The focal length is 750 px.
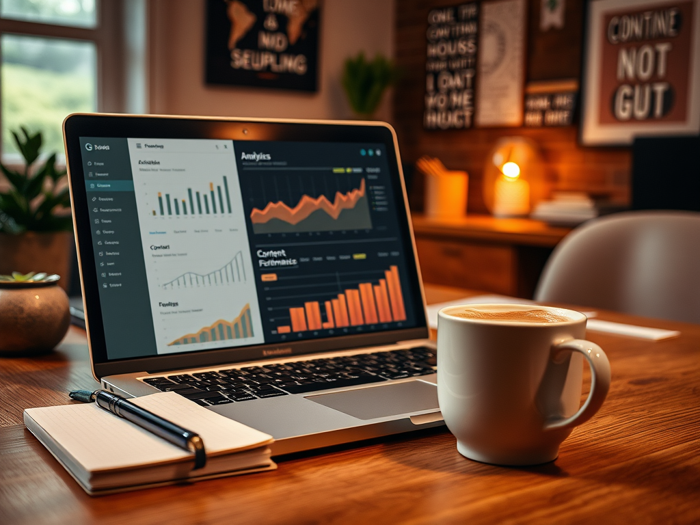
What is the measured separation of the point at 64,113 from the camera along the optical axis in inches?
124

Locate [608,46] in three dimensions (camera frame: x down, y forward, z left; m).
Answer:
(-0.82, 2.87, -0.99)

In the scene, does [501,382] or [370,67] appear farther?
[370,67]

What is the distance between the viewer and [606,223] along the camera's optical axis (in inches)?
60.3

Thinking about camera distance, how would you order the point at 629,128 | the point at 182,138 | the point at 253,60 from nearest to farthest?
the point at 182,138, the point at 629,128, the point at 253,60

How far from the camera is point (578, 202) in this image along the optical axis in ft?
8.63

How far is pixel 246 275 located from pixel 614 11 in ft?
8.31

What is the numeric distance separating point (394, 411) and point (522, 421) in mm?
135

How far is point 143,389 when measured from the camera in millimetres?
648

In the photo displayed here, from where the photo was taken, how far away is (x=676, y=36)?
2658mm

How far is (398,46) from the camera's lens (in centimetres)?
380

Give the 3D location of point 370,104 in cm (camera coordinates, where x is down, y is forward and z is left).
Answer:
(-74, 352, -9)

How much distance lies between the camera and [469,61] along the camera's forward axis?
3416 millimetres

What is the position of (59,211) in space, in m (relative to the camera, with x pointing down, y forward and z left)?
(-0.15, 2.19, 0.85)

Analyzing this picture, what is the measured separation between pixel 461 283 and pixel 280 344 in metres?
2.02

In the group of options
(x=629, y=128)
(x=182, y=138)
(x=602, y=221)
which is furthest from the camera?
(x=629, y=128)

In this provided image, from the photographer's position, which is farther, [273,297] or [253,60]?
[253,60]

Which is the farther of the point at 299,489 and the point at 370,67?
the point at 370,67

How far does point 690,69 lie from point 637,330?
187 cm

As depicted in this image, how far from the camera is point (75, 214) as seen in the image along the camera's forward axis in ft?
2.28

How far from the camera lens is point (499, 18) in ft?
10.7

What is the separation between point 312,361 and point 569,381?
1.03 ft

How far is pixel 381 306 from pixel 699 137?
70.3 inches
